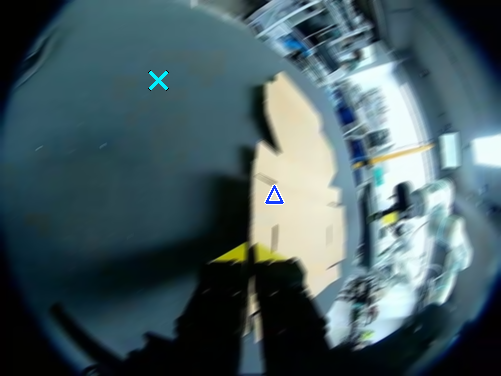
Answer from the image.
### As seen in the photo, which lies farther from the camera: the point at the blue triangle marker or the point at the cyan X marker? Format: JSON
{"value": "point at the blue triangle marker"}

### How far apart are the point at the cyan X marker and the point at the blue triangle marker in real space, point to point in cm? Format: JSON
{"value_cm": 16.6}

